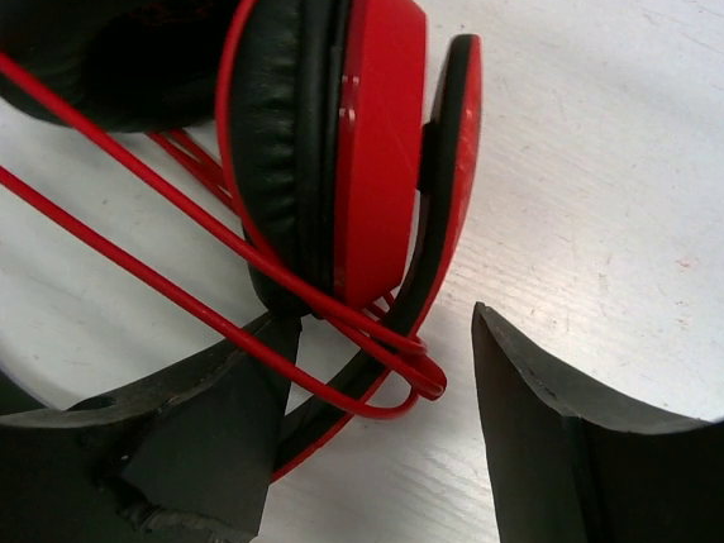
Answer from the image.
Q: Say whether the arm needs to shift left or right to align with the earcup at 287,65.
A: Left.
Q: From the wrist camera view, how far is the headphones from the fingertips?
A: 74 millimeters.
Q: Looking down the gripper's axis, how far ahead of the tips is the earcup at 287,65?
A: 10 millimeters.
